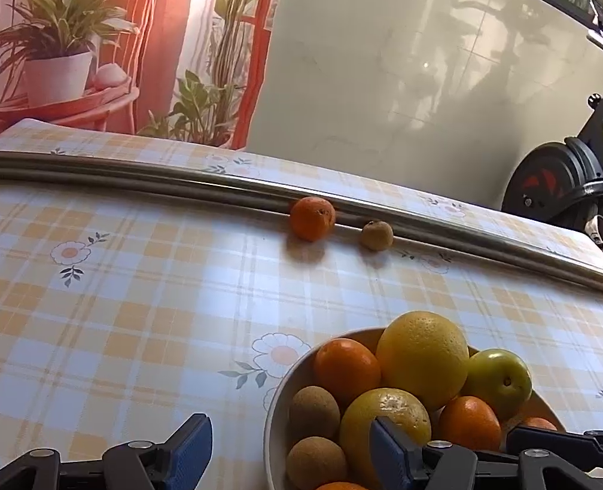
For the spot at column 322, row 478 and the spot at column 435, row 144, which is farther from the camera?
The spot at column 435, row 144 is the farther one.
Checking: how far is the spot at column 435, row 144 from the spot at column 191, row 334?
I get 1454 millimeters.
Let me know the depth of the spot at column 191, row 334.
About 267 millimeters from the camera.
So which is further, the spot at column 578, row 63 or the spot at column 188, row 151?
The spot at column 578, row 63, by depth.
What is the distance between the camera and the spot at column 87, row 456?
I'd say 179 millimeters.
